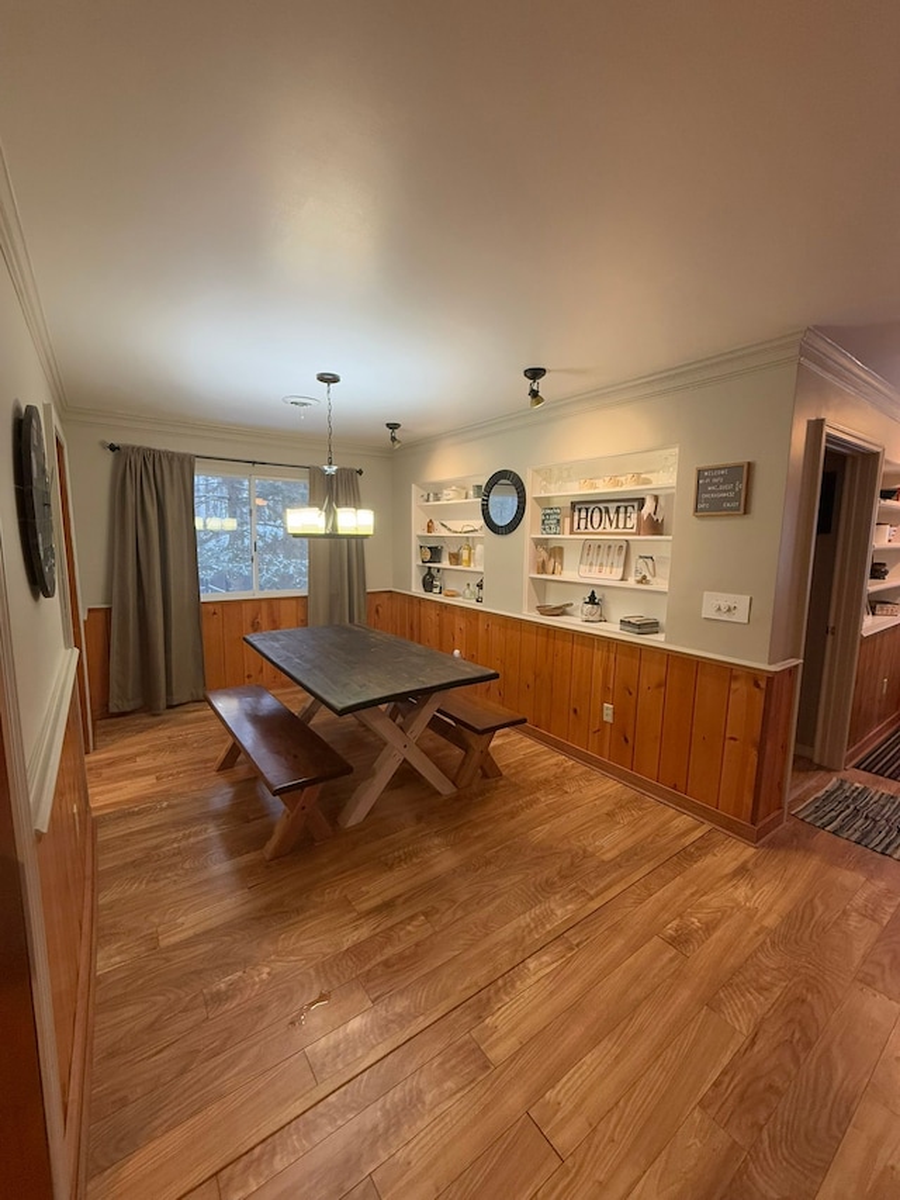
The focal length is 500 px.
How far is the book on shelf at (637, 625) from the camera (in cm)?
298.6
